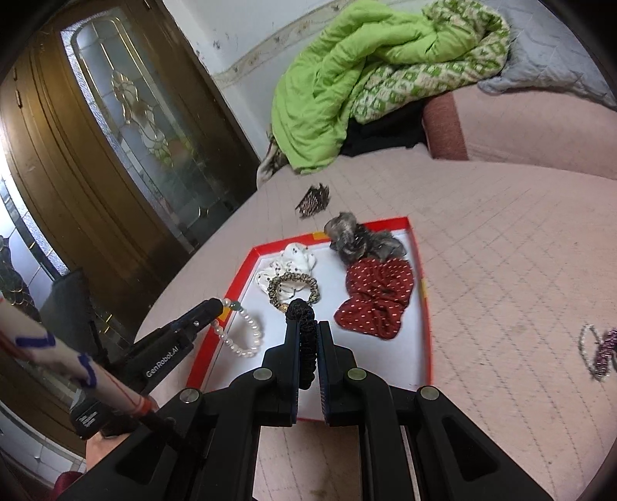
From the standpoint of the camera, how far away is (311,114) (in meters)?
0.557

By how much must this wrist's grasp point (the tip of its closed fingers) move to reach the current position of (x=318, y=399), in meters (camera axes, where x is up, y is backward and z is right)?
(-0.090, -0.070, 0.012)

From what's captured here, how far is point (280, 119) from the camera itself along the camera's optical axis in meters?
0.675

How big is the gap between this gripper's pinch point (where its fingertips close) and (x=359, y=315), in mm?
107

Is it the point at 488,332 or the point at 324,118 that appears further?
the point at 324,118

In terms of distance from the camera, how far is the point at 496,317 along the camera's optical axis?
17.9 cm

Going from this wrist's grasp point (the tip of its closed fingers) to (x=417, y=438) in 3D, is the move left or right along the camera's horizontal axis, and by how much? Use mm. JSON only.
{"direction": "right", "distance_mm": 33}

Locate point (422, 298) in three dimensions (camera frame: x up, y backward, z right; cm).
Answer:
(-3.2, -21.4, 11.7)

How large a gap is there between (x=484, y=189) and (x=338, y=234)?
308mm

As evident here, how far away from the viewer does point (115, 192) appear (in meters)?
0.647

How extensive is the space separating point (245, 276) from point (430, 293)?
279 millimetres

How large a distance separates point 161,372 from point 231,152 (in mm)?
1125

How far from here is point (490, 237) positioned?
248mm

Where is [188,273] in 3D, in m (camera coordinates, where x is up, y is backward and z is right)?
(-0.018, -0.551, -0.294)

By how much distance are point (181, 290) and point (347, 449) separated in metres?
0.476

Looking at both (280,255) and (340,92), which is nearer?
(280,255)

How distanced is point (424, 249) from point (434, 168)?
0.275 metres

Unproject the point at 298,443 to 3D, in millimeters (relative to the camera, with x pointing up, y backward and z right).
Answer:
(-163, -173, -6)

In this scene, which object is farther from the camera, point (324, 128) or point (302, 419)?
point (324, 128)

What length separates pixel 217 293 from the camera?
1.345 feet

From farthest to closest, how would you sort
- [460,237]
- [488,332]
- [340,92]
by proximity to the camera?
[340,92], [460,237], [488,332]

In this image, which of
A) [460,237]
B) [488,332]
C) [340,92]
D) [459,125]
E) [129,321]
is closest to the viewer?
[488,332]

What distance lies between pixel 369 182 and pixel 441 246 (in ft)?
0.852

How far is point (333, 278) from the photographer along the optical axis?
1.025 ft

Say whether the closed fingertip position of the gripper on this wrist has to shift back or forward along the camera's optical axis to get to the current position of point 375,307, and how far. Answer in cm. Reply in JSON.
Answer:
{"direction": "forward", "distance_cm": 8.9}

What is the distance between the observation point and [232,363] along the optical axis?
271 mm

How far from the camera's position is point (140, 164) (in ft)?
2.331
